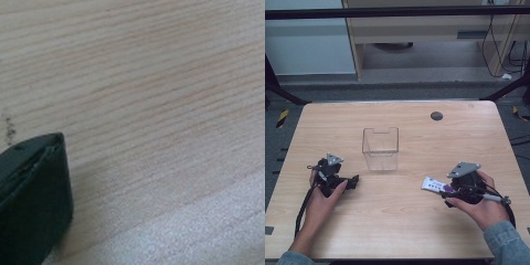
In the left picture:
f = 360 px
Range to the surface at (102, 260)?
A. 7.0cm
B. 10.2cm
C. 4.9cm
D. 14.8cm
B
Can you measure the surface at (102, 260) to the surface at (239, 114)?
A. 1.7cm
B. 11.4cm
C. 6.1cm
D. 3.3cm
C
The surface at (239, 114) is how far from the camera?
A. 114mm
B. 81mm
A
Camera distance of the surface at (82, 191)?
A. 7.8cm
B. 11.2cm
B
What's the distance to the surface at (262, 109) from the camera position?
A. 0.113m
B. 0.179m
A
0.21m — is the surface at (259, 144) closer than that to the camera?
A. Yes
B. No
A
